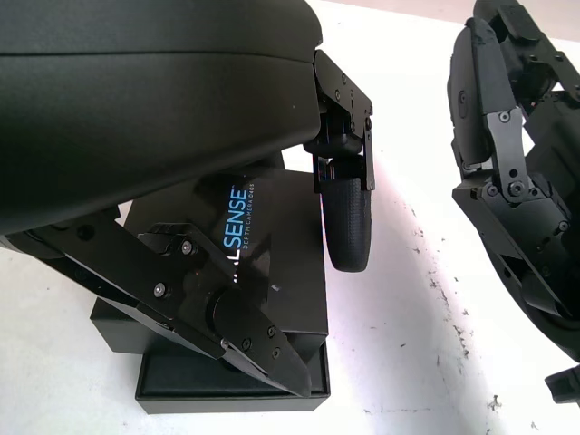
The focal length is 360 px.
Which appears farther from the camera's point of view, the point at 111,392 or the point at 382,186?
the point at 382,186

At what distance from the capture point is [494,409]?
0.712ft

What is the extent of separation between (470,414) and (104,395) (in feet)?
0.68

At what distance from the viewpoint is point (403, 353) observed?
227 mm

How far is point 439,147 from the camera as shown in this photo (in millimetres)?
364

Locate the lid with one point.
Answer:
(273, 246)

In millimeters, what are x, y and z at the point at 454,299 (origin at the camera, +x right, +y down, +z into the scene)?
(121, 62, 259)

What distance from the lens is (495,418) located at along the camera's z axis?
8.42 inches

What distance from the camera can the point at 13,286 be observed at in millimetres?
203

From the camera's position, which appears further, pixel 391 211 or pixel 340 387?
pixel 391 211

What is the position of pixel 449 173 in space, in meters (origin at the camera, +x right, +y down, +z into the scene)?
(0.155, -0.041, 0.343)

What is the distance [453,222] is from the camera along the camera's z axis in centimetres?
30.6

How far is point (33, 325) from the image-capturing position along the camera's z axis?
0.633 feet

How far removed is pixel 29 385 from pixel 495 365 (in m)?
0.27

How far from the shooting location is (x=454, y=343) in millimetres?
238

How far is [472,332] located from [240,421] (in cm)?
16.7

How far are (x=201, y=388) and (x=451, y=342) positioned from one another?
16.9cm
